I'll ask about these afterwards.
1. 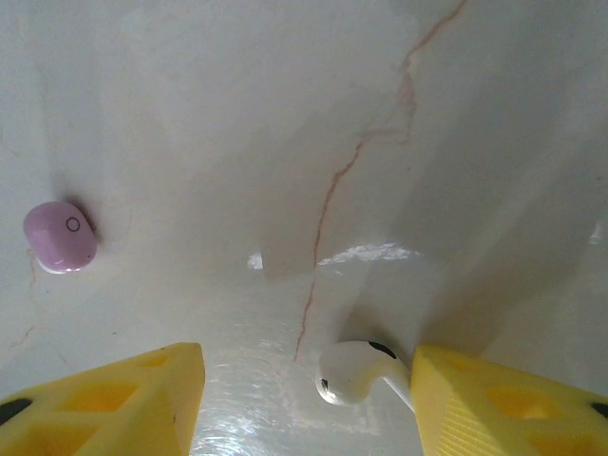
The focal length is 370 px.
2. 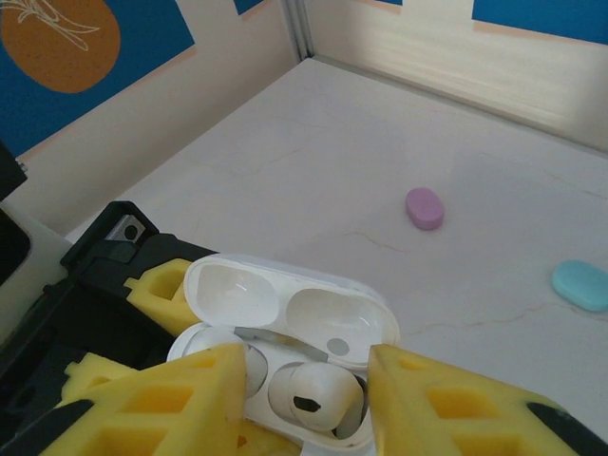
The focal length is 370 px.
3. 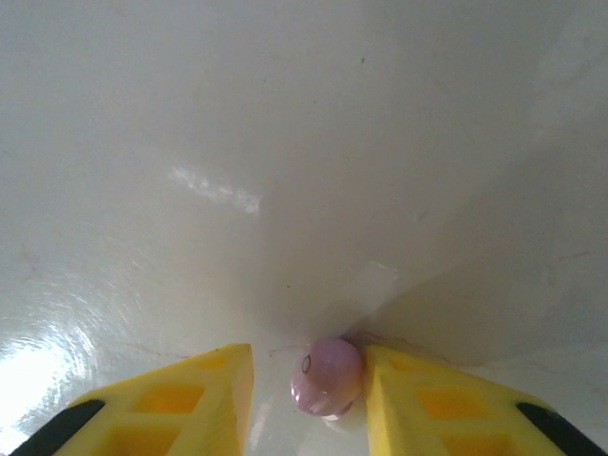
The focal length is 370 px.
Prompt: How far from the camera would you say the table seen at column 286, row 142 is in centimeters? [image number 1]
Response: 7.7 cm

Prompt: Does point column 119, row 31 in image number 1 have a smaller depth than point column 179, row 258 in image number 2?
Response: Yes

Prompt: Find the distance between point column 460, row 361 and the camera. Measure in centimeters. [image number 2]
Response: 39.0 cm

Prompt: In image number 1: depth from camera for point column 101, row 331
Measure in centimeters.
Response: 14.4 cm

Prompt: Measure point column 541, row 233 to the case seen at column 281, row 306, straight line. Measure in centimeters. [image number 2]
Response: 46.8 cm

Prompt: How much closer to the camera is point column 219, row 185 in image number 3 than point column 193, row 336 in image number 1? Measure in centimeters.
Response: 4.2 cm

